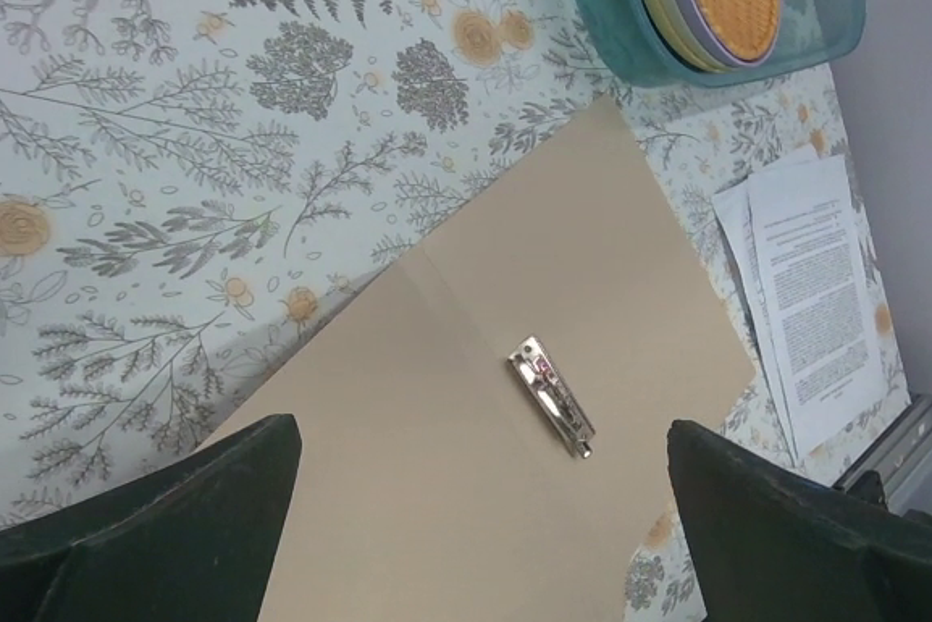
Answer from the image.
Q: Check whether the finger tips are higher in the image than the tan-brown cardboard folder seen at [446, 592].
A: yes
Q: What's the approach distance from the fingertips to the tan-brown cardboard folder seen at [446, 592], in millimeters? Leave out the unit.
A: 65
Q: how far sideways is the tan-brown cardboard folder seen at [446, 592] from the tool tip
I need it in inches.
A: left: 1.0
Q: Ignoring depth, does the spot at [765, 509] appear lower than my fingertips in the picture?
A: yes
